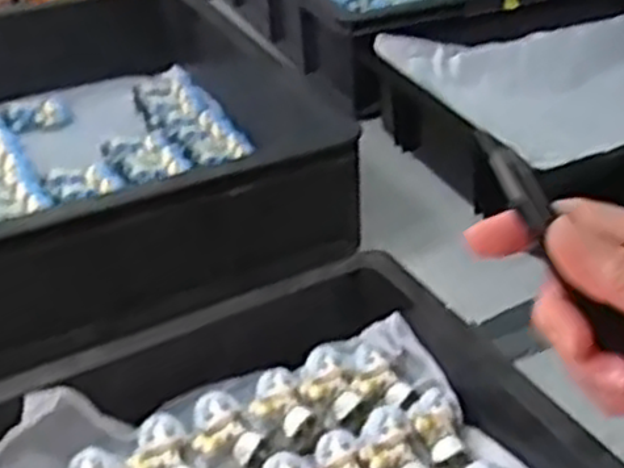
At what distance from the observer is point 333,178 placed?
72.3cm

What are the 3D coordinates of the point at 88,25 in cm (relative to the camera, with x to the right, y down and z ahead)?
(-22.4, -21.1, 96.6)

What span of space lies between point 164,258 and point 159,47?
1.236 feet

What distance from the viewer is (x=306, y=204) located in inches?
28.19

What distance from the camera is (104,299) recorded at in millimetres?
706

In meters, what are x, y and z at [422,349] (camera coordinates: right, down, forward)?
(0.072, 0.075, 0.580)

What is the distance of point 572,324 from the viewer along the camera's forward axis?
1.037ft

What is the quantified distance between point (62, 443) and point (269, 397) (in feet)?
0.40

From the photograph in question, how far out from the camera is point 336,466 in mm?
530

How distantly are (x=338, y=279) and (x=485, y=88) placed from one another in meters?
0.40

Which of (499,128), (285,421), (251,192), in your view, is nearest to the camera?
(285,421)

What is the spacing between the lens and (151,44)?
3.307 ft

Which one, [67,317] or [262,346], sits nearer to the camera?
[262,346]

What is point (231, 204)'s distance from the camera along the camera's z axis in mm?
701

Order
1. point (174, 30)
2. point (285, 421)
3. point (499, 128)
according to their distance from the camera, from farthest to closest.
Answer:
1. point (174, 30)
2. point (499, 128)
3. point (285, 421)

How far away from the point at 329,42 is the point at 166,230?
1.187 feet

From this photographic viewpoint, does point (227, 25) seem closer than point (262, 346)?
No

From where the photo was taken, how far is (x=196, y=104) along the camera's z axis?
960mm

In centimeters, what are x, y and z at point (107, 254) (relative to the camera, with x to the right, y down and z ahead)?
(-15.1, 1.6, 70.1)

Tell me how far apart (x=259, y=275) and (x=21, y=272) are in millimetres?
171

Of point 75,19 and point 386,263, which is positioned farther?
point 75,19

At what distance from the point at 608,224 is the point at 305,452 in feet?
0.91

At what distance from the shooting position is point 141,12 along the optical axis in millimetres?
993
